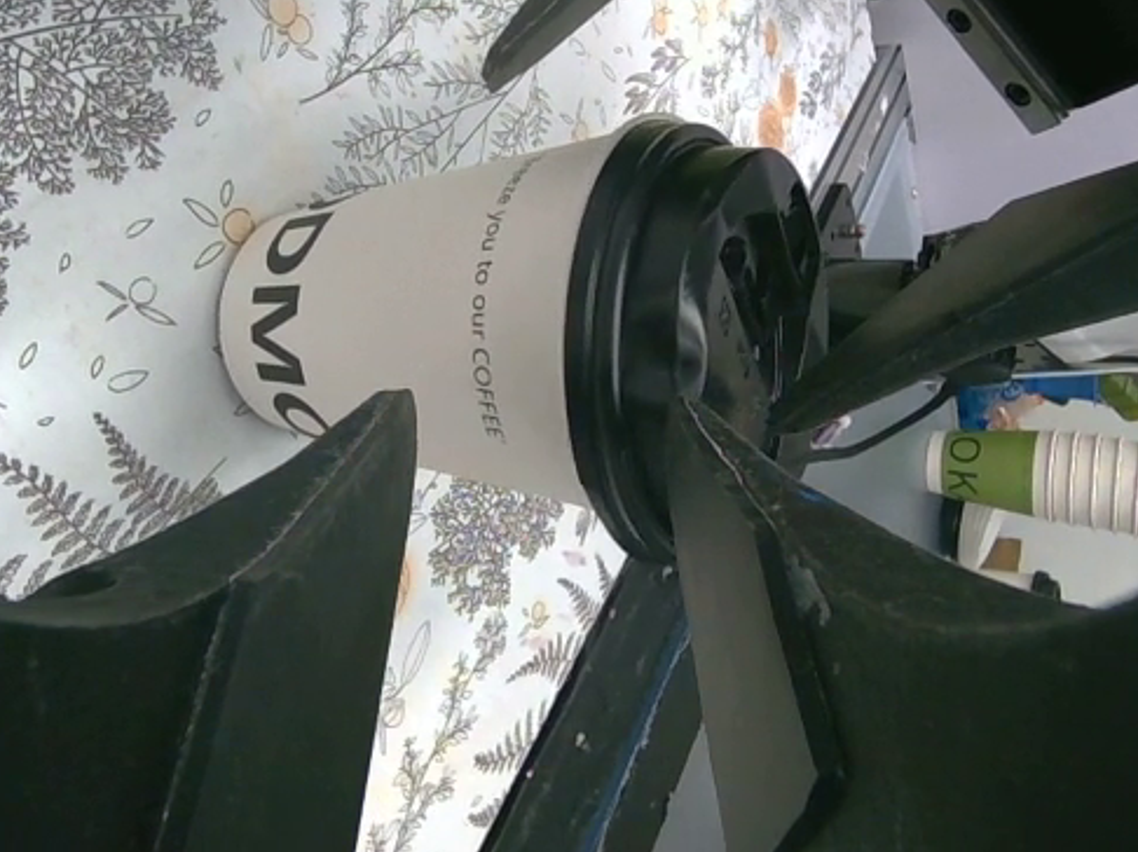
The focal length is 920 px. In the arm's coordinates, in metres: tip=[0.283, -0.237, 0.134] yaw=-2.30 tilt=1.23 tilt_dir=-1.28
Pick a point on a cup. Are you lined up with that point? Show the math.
Cup: at (549, 296)
Going straight down, the gripper lands at: (135, 396)
Gap right in the picture ~ 0.008 m
Gap up in the picture ~ 0.020 m
Picture right, in the arm's axes = (cos(yaw), sin(yaw)) = (cos(-2.30), sin(-2.30)) = (-0.666, -0.746)
Picture up, in the arm's axes = (-sin(yaw), cos(yaw)) = (0.746, -0.666)
Move = gap right * picture right + gap up * picture up = 0.008 * (-0.666, -0.746) + 0.020 * (0.746, -0.666) = (0.010, -0.019) m
Target = tip + move = (0.283, -0.237) + (0.010, -0.019) = (0.293, -0.256) m
Distance to move = sqrt(0.010**2 + (-0.019)**2) = 0.021 m
Lined up (within 0.02 m)? 0.021 >= 0.02, so no
